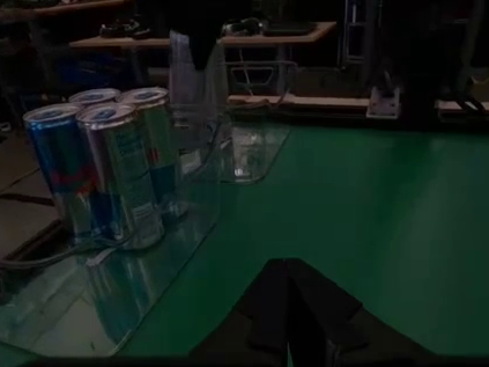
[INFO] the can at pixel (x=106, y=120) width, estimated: 4.7 centimeters
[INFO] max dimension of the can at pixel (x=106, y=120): 14.1 centimeters
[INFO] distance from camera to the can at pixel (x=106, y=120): 31.8 centimeters
